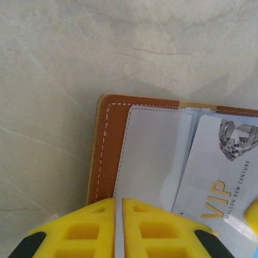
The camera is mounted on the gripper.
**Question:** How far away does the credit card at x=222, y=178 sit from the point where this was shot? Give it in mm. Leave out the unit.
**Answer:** 123

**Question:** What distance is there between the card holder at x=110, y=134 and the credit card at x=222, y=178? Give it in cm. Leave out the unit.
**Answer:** 7.8

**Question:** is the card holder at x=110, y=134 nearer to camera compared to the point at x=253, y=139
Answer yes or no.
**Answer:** Yes

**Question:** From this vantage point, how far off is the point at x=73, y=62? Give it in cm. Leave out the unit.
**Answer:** 8.3

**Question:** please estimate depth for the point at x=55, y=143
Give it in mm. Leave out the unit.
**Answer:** 85

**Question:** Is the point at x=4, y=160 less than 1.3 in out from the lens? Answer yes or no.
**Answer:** No

